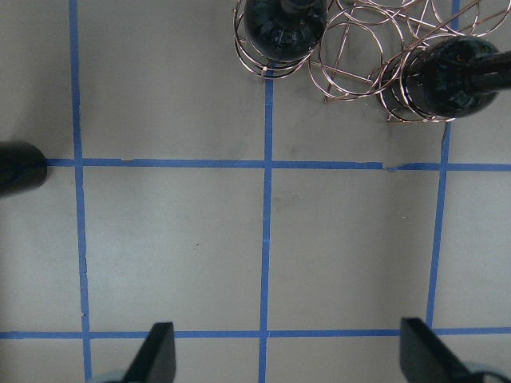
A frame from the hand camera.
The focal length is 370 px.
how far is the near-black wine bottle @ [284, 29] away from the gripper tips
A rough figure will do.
About 0.23 m.
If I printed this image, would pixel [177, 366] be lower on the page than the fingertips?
Yes.
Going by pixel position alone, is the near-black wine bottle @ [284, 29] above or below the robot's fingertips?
Above.
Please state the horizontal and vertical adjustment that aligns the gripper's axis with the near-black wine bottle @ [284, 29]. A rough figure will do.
Right: 0.01 m and up: 0.17 m.
